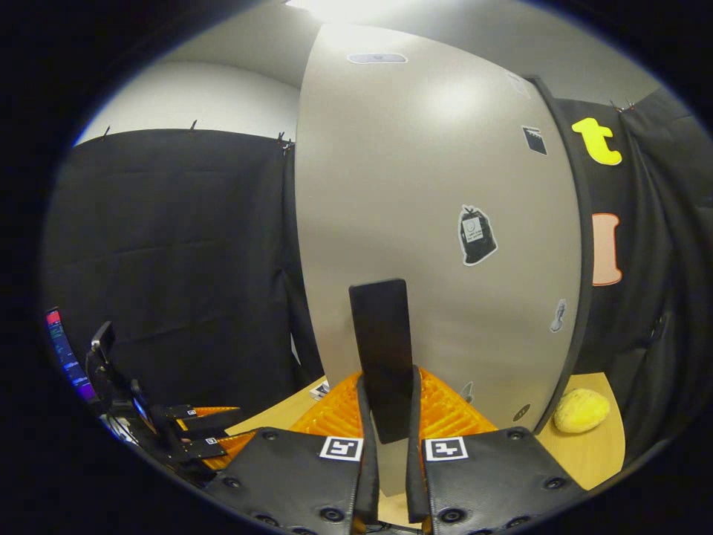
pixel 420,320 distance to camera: 0.150m
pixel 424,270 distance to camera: 0.148m
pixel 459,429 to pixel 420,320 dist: 0.088m
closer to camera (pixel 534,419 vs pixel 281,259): pixel 534,419
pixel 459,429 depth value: 0.070m
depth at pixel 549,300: 0.177m
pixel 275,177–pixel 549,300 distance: 1.190m
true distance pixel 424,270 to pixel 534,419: 0.361m
